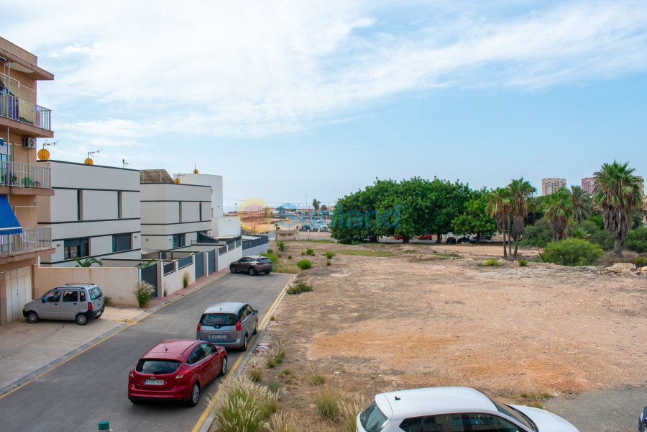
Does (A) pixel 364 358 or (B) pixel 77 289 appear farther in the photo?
(B) pixel 77 289

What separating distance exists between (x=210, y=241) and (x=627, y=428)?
39.6 metres

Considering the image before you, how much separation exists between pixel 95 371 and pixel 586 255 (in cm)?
4321

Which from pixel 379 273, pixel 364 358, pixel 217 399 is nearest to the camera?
pixel 217 399

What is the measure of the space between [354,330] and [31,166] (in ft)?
52.5

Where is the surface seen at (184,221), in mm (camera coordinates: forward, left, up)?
(41531, 13575, -526)

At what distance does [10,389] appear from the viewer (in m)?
11.3

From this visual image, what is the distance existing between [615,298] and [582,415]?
16.8 m

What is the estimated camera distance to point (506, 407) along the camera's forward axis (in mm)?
6789

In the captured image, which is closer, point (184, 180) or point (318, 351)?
point (318, 351)

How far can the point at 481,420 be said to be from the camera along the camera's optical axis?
610cm

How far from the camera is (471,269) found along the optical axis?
37.5 meters

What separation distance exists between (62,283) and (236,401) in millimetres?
17621

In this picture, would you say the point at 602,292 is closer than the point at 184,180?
Yes

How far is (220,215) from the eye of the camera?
206ft

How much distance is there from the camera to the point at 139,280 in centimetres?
2209

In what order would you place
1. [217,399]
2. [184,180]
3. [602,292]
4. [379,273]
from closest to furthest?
[217,399], [602,292], [379,273], [184,180]

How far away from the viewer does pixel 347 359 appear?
13766 mm

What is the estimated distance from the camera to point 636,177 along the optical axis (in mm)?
43188

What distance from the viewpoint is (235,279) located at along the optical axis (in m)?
32.9

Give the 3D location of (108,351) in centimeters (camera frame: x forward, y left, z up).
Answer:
(1480, 747, -469)

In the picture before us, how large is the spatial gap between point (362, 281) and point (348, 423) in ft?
77.8

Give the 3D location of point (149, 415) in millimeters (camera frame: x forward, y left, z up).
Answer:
(9617, 3923, -4508)
